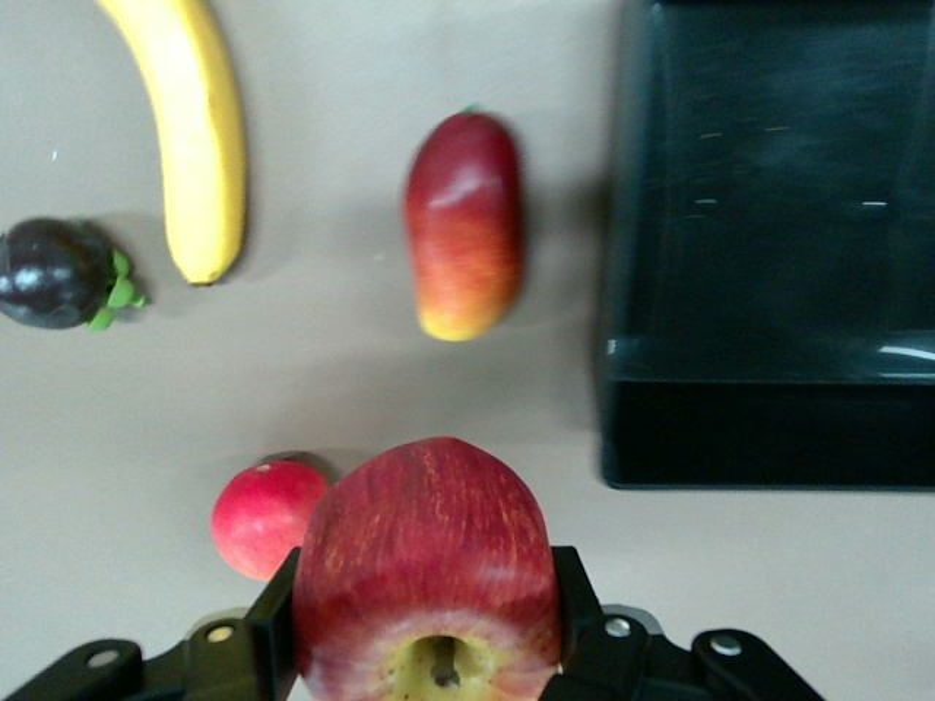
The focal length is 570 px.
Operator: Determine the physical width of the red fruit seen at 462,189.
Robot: 5.7cm
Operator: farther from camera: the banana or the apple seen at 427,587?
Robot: The banana
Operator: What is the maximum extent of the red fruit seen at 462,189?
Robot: 11.5cm
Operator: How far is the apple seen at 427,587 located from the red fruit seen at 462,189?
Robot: 19.2cm
